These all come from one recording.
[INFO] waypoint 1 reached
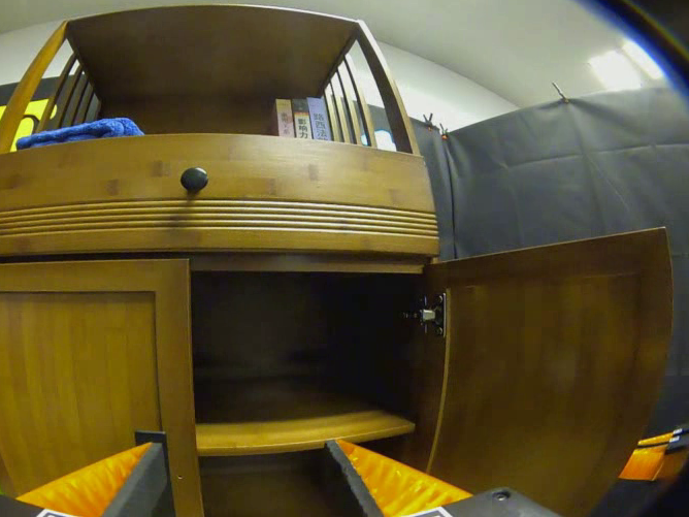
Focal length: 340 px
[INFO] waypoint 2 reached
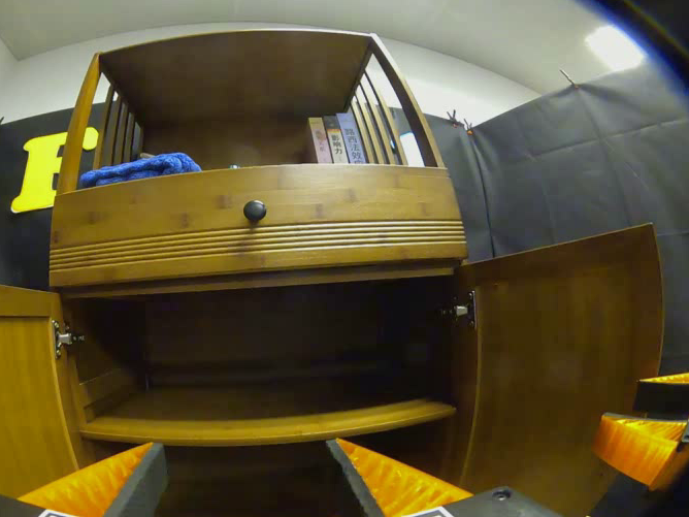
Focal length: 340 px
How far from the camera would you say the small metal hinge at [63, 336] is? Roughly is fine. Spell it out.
two hundred eighty-nine millimetres

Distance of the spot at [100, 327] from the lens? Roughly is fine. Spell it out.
four hundred sixteen millimetres

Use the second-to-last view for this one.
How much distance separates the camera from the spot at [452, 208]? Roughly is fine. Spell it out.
one thousand two hundred seventy millimetres

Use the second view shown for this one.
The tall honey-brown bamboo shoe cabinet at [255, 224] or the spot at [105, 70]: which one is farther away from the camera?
the spot at [105, 70]

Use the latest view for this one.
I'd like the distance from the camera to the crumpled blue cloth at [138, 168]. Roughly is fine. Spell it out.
four hundred two millimetres

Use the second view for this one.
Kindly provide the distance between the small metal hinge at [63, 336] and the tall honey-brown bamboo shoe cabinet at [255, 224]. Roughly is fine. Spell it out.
three hundred millimetres

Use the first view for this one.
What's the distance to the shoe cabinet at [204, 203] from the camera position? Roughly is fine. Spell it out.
three hundred two millimetres

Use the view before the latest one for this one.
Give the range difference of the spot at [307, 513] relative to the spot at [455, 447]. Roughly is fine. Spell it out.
one hundred fifty millimetres

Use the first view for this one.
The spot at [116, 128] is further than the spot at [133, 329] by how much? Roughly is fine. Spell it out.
fifty-four millimetres

